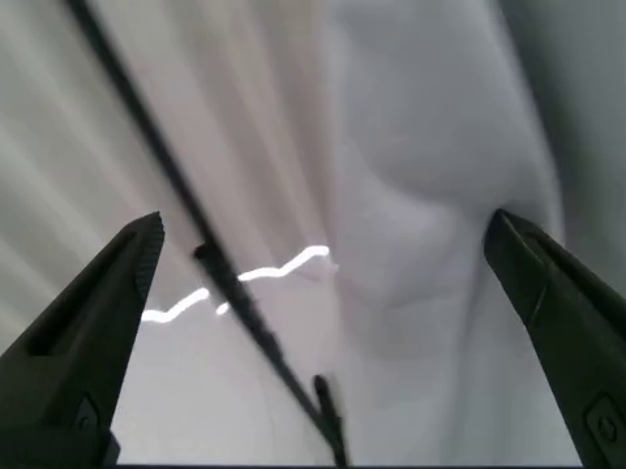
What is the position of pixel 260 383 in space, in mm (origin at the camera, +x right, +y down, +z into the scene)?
(-148, 417, 1171)

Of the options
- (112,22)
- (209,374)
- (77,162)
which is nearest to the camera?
(112,22)

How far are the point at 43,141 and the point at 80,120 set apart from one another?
0.353 ft

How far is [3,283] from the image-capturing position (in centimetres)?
115.9

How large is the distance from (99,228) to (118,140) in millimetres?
286

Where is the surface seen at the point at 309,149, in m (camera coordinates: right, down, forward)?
(-0.010, -0.235, 1.165)

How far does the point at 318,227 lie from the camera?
1.36m

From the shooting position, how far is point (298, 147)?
1152 millimetres

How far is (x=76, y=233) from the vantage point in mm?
1142

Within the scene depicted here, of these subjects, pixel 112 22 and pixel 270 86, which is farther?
pixel 270 86

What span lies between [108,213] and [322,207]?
2.014 ft

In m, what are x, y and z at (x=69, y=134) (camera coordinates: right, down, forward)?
(-0.577, -0.237, 0.967)

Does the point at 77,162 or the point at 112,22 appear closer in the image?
the point at 112,22

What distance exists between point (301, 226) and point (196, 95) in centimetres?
52.3

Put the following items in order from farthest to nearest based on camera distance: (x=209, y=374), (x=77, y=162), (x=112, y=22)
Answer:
(x=209, y=374)
(x=77, y=162)
(x=112, y=22)

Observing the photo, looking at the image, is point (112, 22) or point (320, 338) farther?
point (320, 338)

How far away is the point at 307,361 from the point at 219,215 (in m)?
0.49

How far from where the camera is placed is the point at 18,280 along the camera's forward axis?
46.13 inches

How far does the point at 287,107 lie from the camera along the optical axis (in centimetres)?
107.0

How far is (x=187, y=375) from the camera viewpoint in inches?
48.74

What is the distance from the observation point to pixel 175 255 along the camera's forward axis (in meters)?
1.28

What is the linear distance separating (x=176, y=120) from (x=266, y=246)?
0.50 metres

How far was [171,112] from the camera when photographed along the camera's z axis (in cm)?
100.4
